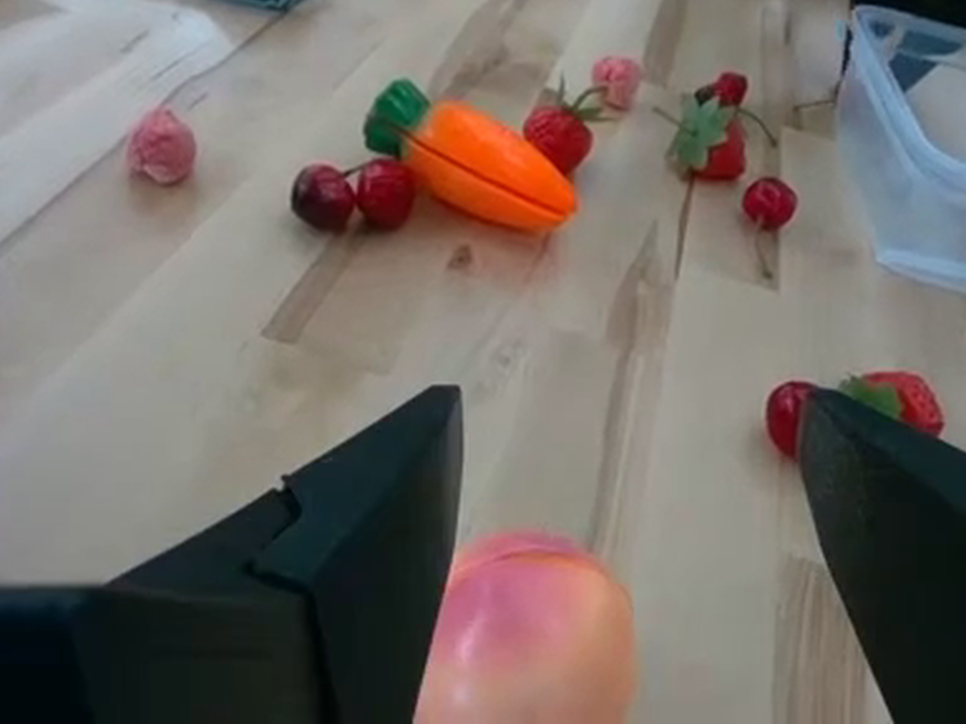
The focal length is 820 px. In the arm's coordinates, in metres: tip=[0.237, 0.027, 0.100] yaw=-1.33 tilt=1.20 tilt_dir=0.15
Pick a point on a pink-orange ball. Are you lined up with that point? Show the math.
Pink-orange ball: at (521, 624)
Spot straight below the gripper: (506, 710)
Offset right in the image ~ 0.002 m
Offset up in the image ~ 0.016 m
Image right, in the arm's axes = (cos(yaw), sin(yaw)) = (cos(-1.33), sin(-1.33)) = (0.238, -0.971)
Image up, in the arm's axes = (-sin(yaw), cos(yaw)) = (0.971, 0.238)
Move = offset right * image right + offset up * image up = 0.002 * (0.238, -0.971) + 0.016 * (0.971, 0.238) = (0.016, 0.002) m
Goal = tip + move = (0.237, 0.027) + (0.016, 0.002) = (0.253, 0.029) m
Distance to move = sqrt(0.016**2 + 0.002**2) = 0.016 m
Lined up (within 0.02 m)? 0.016 < 0.02, so yes
